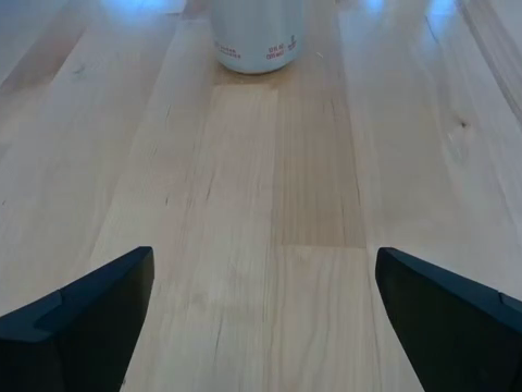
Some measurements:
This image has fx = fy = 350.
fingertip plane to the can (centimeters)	16.2
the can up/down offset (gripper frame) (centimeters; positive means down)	-8.5
